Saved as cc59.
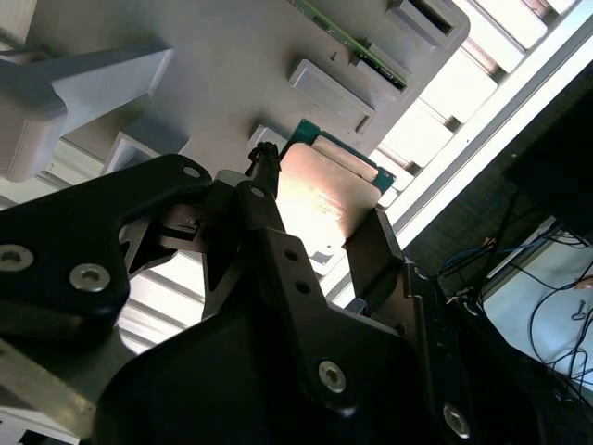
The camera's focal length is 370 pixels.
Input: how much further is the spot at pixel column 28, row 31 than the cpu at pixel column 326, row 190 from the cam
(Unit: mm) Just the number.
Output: 74
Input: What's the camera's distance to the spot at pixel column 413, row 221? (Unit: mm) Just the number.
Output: 287
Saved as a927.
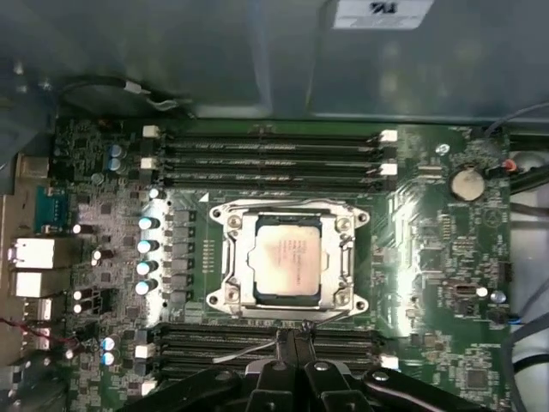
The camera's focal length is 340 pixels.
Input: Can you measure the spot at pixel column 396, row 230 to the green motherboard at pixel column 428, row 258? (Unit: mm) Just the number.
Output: 27
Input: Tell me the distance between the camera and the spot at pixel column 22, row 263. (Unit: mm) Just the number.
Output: 197
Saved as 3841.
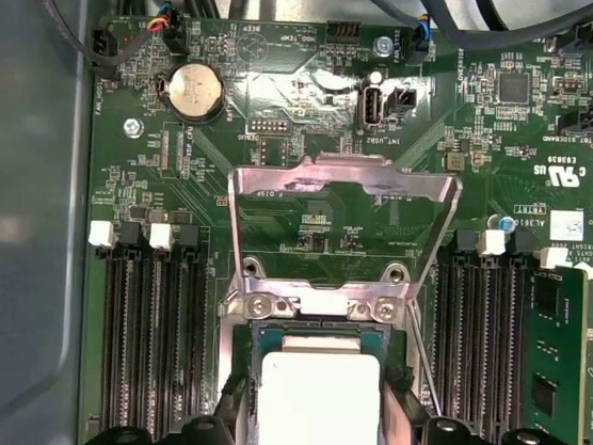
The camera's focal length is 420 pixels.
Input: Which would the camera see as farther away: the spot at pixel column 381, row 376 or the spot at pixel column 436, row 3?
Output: spot at pixel column 381, row 376
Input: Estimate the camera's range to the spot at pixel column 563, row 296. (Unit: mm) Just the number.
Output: 140
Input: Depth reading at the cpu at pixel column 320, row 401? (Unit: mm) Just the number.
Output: 154
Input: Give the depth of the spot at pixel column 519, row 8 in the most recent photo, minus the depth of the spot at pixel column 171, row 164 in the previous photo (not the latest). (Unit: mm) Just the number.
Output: -45
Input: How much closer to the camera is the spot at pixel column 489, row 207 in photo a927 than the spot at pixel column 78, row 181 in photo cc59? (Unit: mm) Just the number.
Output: 51
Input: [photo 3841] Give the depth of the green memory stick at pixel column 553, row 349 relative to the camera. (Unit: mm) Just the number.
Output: 143
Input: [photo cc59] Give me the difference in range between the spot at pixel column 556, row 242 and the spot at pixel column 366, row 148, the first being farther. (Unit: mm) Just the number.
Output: 848
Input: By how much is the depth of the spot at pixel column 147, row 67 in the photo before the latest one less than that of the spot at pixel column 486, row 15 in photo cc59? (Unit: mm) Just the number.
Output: 51
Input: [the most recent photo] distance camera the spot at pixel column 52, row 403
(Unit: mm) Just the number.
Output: 146
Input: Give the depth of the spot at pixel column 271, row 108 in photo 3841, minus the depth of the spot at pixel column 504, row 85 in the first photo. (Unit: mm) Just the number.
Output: -75
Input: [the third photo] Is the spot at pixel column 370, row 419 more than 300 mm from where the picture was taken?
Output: No
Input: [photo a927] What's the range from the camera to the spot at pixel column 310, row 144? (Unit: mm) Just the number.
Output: 224
